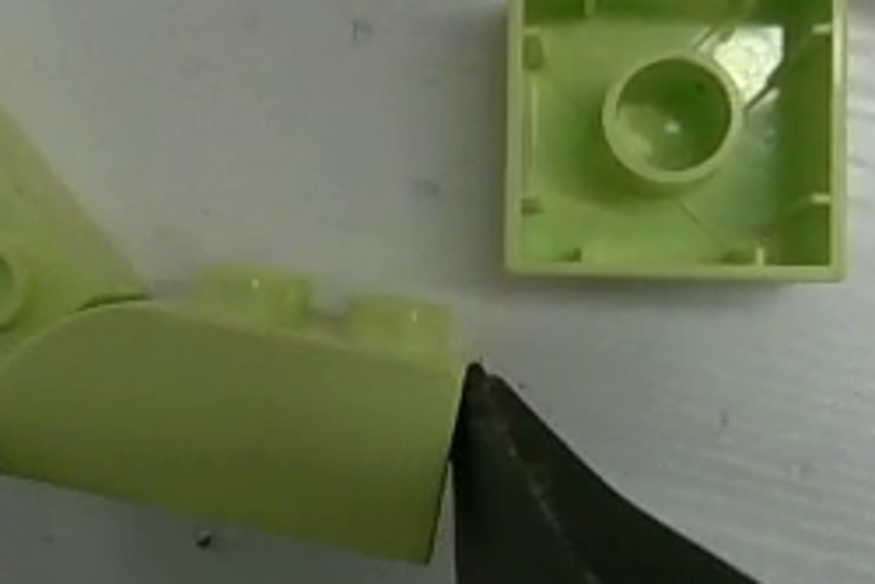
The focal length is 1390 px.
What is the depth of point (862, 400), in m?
0.148
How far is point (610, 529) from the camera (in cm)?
9.8
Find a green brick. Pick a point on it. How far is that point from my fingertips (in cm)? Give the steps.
Where the fingertips would meet: pixel (224, 412), depth ≈ 14.9 cm
Green brick: pixel (673, 82), depth ≈ 13.5 cm
Ahead = object depth − fingertip depth = 13.5 − 14.9 = -1.4 cm
Right of the fingertips ≈ 4.4 cm
Down from the fingertips ≈ -3.4 cm
Straight-line distance = √(ahead² + right² + down²) = √((-1.4)² + 4.4² + (-3.4)²) = 5.7 cm
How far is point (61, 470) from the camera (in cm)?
13.4
